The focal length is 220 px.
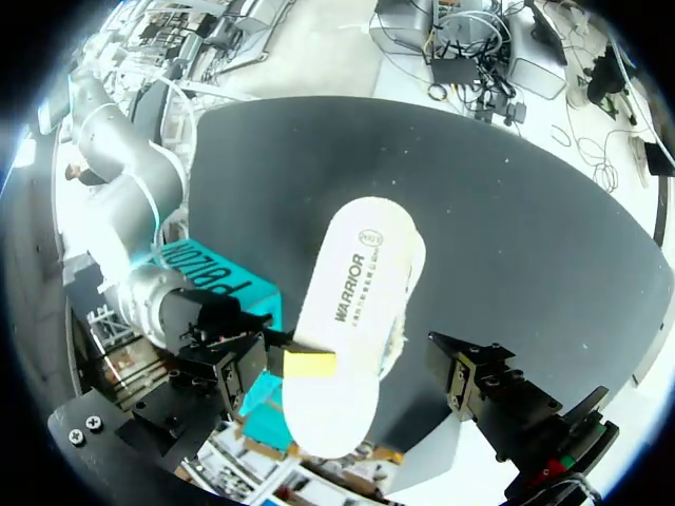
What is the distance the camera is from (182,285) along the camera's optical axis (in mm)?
210

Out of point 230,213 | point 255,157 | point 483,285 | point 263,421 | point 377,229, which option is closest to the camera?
point 377,229

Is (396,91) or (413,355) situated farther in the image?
(396,91)

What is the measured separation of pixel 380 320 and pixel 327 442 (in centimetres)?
13.7

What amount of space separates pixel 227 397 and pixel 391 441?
0.535 metres

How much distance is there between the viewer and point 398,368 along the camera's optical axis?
33.1cm

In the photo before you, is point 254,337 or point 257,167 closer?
point 254,337

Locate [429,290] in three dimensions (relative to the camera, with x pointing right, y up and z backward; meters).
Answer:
(0.112, -0.041, -0.274)

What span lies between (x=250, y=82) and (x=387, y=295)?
1852 mm

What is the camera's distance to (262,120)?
1.072 ft

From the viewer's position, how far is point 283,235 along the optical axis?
0.365m

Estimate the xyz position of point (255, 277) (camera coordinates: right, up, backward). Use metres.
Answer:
(-0.174, -0.037, -0.418)

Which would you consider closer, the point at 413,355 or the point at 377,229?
the point at 377,229

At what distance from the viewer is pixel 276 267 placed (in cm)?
39.2

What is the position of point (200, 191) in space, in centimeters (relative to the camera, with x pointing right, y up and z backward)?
(-36.5, 17.3, -46.7)

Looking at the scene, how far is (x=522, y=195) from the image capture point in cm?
18.9

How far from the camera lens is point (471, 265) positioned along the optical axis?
24.0cm

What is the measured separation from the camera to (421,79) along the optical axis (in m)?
0.686

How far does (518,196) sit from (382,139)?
0.596ft

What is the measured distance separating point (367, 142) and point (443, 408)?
450mm

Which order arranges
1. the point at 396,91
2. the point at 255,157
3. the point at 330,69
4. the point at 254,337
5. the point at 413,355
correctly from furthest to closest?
the point at 330,69, the point at 396,91, the point at 255,157, the point at 413,355, the point at 254,337

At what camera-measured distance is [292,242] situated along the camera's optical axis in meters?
0.359

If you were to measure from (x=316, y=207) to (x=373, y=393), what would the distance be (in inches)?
10.07
